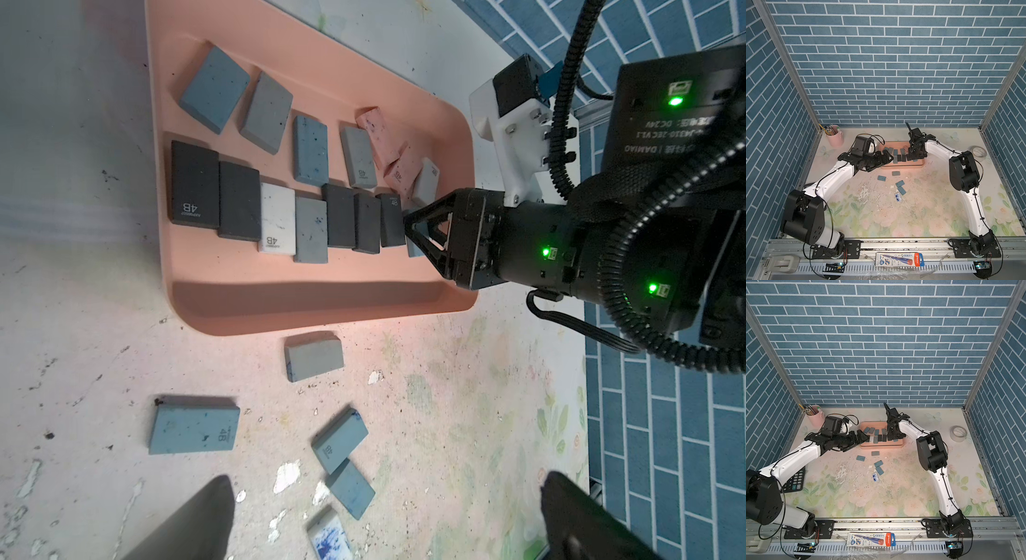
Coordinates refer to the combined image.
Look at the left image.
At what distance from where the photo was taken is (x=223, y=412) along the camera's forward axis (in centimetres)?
19.9

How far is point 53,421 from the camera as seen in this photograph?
160mm

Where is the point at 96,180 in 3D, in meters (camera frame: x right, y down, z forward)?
(-0.149, -0.050, 0.180)

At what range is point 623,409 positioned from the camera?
2.014 feet

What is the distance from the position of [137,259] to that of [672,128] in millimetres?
258

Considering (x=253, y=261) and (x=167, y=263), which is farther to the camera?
(x=253, y=261)

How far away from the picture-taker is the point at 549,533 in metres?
0.081

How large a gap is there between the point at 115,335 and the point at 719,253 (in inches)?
11.60

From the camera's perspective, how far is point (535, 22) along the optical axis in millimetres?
471

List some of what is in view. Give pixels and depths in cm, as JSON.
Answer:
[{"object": "pink storage box", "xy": [289, 310], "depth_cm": 23.8}]

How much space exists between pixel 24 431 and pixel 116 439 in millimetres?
37

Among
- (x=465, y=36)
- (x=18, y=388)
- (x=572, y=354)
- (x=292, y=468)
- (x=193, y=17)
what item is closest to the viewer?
(x=18, y=388)

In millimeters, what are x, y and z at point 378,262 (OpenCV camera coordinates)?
(6, -14, 293)

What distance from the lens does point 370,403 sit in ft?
0.916

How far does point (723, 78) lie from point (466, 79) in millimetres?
343

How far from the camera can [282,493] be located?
0.226 meters

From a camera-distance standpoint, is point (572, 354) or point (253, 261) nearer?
point (253, 261)

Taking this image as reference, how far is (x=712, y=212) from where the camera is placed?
12.4cm
